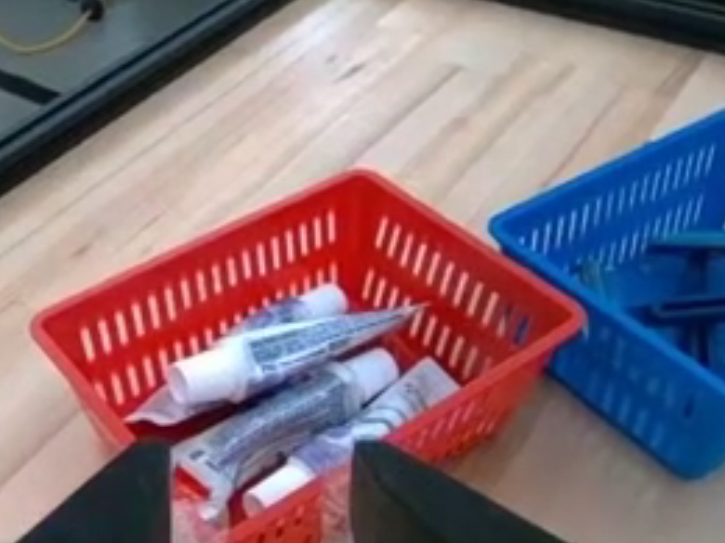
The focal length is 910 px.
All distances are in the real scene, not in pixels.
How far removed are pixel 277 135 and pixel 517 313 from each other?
0.686ft

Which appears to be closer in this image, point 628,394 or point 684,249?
point 628,394

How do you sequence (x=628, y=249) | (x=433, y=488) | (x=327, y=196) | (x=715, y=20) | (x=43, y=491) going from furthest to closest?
(x=715, y=20)
(x=628, y=249)
(x=327, y=196)
(x=43, y=491)
(x=433, y=488)

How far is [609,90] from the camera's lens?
0.54 m

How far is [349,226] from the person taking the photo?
365 mm

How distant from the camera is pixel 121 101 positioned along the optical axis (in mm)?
488

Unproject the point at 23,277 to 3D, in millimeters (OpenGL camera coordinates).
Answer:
(-150, -2, -382)

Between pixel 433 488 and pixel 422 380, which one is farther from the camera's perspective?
pixel 422 380

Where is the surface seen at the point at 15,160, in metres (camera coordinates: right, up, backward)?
(-0.172, 0.056, -0.431)

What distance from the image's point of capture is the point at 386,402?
1.046 ft

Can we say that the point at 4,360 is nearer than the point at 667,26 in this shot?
Yes

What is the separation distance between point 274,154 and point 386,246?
136mm

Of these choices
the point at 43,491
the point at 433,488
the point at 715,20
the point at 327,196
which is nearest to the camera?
the point at 433,488

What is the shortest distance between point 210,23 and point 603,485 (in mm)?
358

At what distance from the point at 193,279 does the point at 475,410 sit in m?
0.11

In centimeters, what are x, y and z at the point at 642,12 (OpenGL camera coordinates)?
(16.2, 15.4, -59.2)

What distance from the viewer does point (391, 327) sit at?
347 mm

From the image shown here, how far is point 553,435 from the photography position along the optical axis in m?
0.34

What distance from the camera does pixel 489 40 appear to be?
1.907 feet

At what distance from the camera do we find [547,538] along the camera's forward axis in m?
0.08

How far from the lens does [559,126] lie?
508 mm

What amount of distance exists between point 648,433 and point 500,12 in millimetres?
356

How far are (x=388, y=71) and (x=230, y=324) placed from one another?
25.1 centimetres
